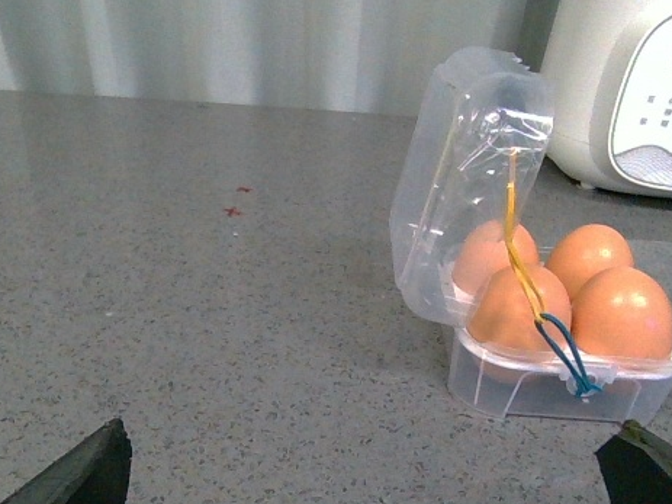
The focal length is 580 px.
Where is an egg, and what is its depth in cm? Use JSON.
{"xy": [623, 311], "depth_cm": 24.0}
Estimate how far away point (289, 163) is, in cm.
55.1
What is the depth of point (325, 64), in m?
0.717
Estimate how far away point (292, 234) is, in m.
0.410
